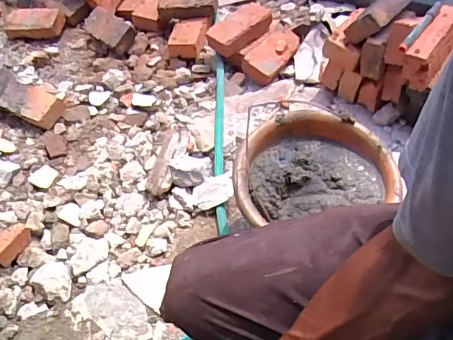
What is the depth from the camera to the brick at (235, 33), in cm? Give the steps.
Edges: (212, 48), (268, 8)
True size parallel to the image plane ≈ 17.0 cm
Size in the image = √((268 − 212)² + (48 − 8)²) = 69 px
Focal length ≈ 450 px
Distance = focal length × true size / size in the image = 450 × 17.0 / 69 = 110.9 cm
